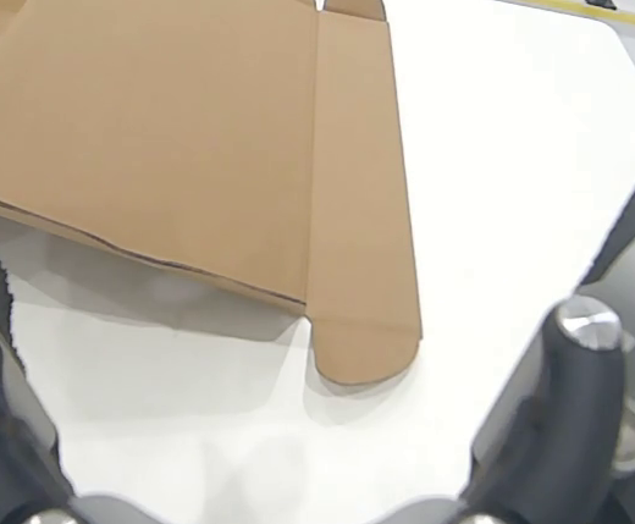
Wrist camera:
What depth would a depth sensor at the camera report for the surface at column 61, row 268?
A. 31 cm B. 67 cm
A

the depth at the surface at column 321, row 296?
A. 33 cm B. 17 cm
A

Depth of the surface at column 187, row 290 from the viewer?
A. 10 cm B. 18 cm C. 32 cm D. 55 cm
C

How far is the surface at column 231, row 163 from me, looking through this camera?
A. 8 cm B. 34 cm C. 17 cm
B

